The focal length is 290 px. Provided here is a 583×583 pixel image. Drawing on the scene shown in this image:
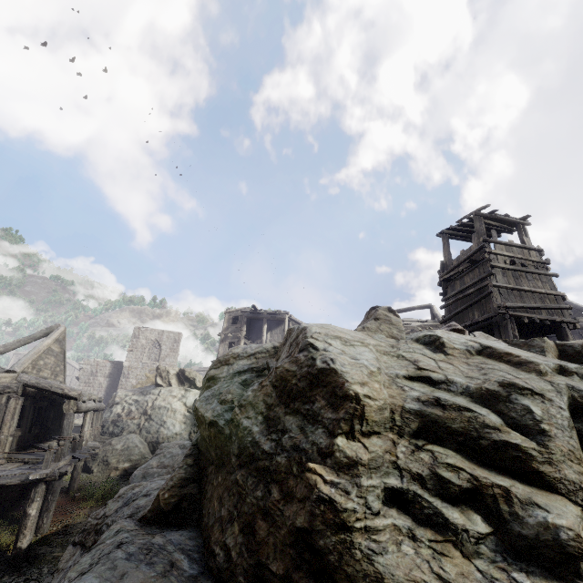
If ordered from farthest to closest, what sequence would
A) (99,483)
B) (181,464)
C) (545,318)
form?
(99,483)
(545,318)
(181,464)

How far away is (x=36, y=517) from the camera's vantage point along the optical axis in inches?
375

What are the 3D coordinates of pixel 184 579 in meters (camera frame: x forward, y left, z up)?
(3.60, 1.32, -3.56)

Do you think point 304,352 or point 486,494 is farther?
point 304,352

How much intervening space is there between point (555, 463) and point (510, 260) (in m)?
13.5

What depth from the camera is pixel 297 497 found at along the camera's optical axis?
2.95 metres

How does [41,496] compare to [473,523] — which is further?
[41,496]

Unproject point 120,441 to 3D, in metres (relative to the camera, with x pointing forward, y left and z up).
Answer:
(19.67, 11.53, -10.11)

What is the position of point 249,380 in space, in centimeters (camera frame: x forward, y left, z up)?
(544, 79, -166)

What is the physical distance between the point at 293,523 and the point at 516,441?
2438 mm

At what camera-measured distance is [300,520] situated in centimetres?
280

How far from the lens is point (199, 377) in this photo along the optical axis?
82.7ft

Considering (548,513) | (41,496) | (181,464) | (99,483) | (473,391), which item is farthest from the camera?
(99,483)

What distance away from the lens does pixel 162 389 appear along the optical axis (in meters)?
24.4

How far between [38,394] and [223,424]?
50.8ft

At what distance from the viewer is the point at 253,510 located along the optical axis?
347cm

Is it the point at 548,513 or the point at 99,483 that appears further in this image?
the point at 99,483

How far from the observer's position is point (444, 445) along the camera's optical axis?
127 inches

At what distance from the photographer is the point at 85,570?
3.68m

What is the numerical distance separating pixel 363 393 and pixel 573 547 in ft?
6.60

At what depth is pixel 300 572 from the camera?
274 centimetres

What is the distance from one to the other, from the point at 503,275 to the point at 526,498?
517 inches

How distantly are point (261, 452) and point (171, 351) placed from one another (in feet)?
128
